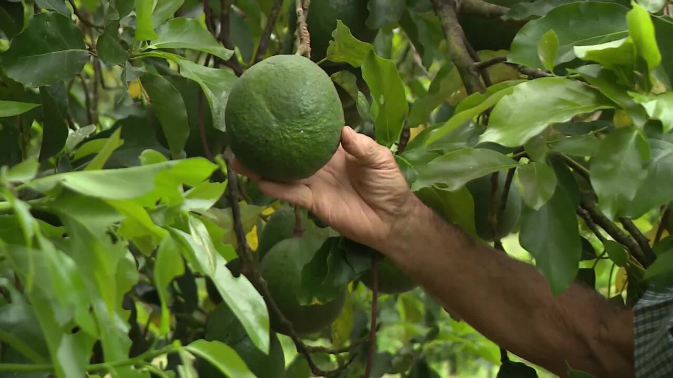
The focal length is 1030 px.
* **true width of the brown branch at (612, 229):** 1.3 centimetres
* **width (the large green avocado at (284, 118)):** 11.0 centimetres
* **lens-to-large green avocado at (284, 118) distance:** 94.5 centimetres
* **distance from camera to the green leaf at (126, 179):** 71.3 centimetres
